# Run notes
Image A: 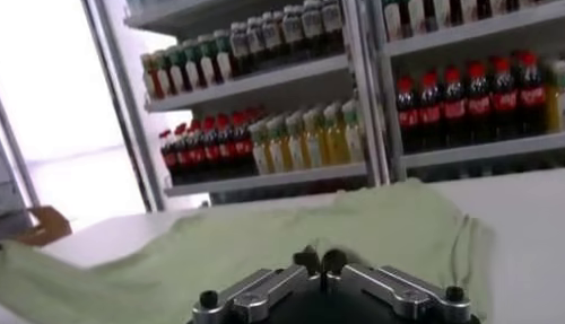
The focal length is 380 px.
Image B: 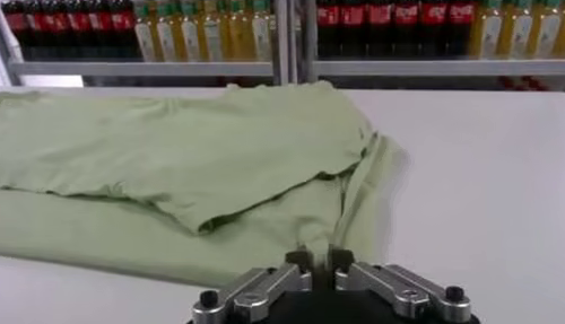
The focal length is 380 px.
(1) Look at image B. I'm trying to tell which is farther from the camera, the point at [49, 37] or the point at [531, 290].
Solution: The point at [49, 37], I'd say.
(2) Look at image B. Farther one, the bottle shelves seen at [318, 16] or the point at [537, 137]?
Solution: Farther: the bottle shelves seen at [318, 16]
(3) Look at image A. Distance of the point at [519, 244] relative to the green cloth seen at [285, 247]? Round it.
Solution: Estimated: 12 inches.
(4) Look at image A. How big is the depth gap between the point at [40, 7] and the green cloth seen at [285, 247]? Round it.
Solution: 78 inches, approximately.
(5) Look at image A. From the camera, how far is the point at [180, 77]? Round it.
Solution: Around 60 inches.
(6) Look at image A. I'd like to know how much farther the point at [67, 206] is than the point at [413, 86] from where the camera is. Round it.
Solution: Around 70 inches, I think.
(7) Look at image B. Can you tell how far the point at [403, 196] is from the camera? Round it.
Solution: Approximately 12 inches.
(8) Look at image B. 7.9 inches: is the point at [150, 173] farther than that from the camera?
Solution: yes
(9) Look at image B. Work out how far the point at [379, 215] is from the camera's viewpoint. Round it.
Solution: 11 inches or so.
